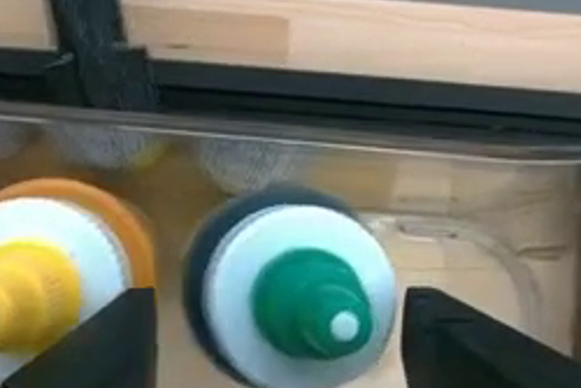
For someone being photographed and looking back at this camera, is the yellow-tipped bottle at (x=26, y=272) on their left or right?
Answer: right
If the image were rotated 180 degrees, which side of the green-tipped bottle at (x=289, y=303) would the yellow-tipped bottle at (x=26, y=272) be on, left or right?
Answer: right
